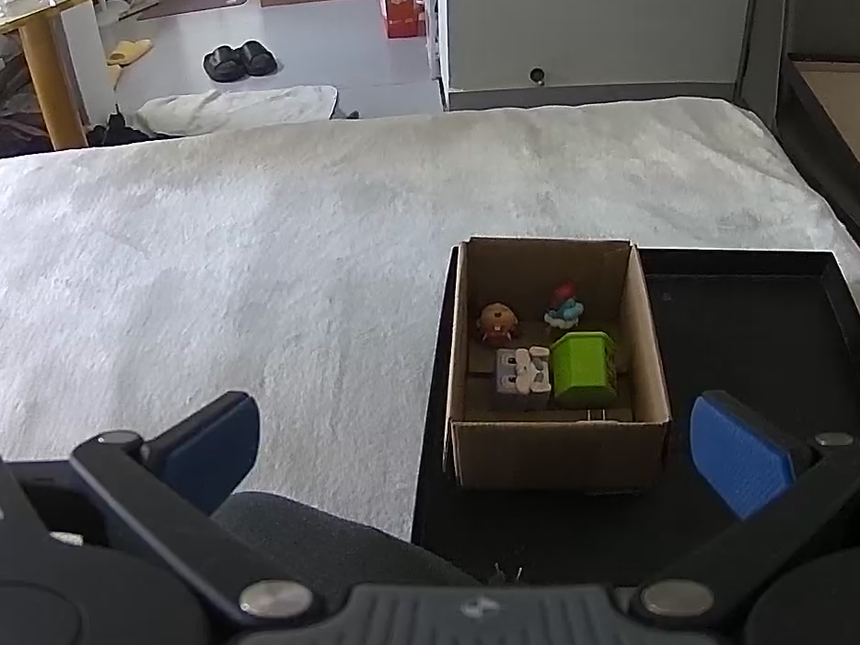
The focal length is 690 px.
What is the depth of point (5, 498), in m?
0.066
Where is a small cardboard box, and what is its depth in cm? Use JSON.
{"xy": [497, 449], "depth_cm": 44.6}
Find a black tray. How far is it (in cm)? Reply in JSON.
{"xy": [769, 328], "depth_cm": 63.0}
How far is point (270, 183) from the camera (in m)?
0.865
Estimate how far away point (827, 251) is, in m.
0.664
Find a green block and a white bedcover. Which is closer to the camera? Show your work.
Green block: pixel (585, 378), depth: about 52.7 cm
White bedcover: pixel (37, 303), depth: about 67.7 cm
Compare the depths: 52.7 < 67.7
Closer: green block
